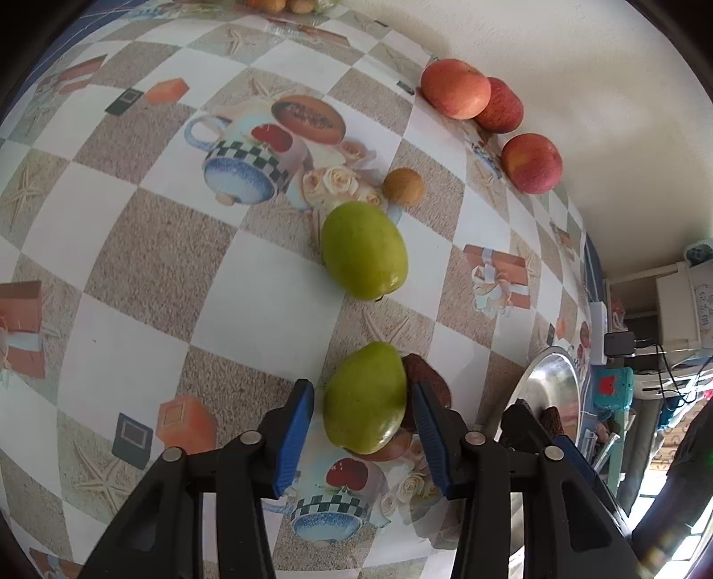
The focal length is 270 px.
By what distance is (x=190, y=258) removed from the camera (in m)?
0.108

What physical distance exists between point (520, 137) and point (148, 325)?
0.363 meters

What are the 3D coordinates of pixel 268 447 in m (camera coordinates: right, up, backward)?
(-0.027, -0.039, -0.070)

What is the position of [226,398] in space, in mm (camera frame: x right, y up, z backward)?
(-61, -39, -110)

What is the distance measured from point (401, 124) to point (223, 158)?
0.136 metres

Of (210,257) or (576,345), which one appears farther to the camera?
(576,345)

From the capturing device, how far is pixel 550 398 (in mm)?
247

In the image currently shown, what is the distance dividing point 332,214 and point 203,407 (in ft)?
0.351

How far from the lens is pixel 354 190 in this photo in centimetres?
15.3

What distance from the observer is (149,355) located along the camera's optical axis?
0.094m

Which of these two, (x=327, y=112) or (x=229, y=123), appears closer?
(x=229, y=123)

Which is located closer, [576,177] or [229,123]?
[229,123]

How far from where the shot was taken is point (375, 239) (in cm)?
11.6

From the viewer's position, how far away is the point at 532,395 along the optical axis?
228 mm

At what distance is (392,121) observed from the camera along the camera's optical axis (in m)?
0.171

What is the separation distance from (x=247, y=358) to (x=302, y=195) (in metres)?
0.089

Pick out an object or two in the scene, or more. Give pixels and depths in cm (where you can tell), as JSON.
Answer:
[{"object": "dark brown fruit", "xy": [424, 377]}, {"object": "small brown fruit", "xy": [403, 186], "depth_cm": 14.8}, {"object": "green pear", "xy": [364, 398], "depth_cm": 11.3}]

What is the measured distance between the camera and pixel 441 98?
18.9 cm
